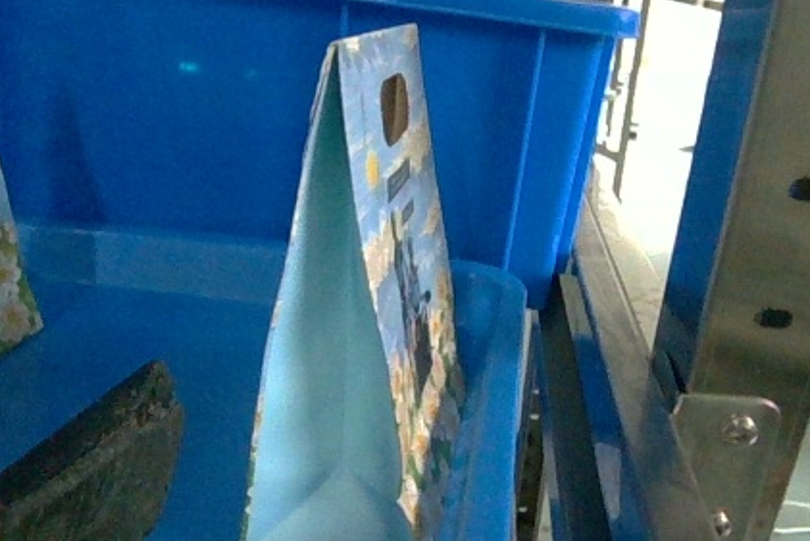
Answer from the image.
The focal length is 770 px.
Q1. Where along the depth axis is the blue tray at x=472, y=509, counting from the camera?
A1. Judging by eye, the blue tray at x=472, y=509 is 21.8 cm from the camera.

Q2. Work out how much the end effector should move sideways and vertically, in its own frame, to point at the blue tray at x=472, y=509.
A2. To line the gripper up with the blue tray at x=472, y=509 in its own frame, it should move 0.2 cm to the right and 11.2 cm down.

